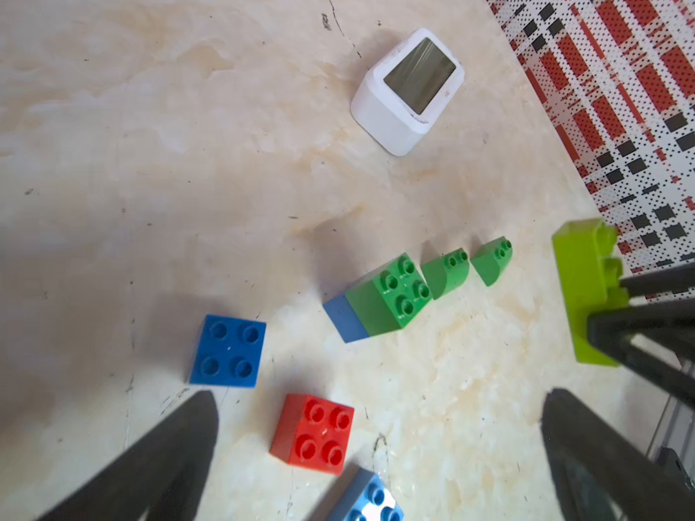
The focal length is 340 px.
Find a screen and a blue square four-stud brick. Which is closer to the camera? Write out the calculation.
Screen: at (405, 91), depth ≈ 31.4 cm
Blue square four-stud brick: at (230, 350), depth ≈ 17.5 cm
Comparison: 17.5 < 31.4
Closer: blue square four-stud brick
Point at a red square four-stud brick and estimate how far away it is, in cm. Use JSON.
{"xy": [313, 432], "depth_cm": 18.2}
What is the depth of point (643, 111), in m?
0.508
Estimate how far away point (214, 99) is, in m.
0.264
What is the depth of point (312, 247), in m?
0.262
